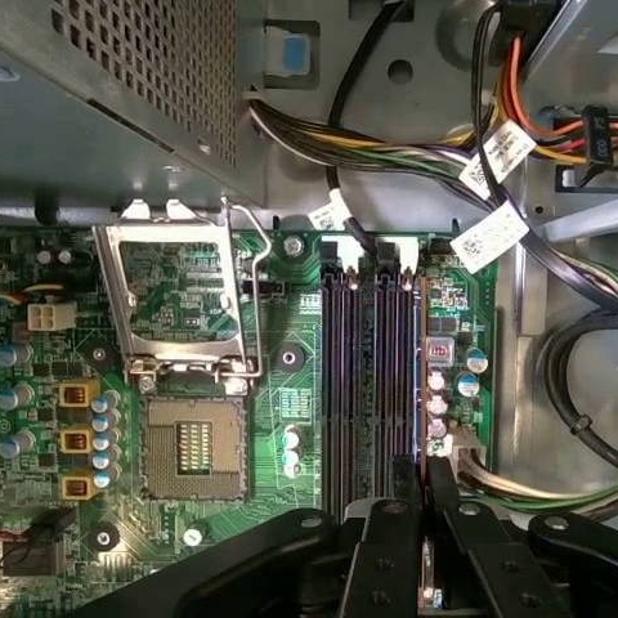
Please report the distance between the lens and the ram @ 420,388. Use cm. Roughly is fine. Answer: Looks like 19 cm.
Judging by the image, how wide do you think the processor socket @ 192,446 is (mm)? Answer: Close to 40 mm.
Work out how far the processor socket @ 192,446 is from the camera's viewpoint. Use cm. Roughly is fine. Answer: That's 20 cm.
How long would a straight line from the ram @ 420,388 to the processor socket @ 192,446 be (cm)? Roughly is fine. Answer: Around 9 cm.
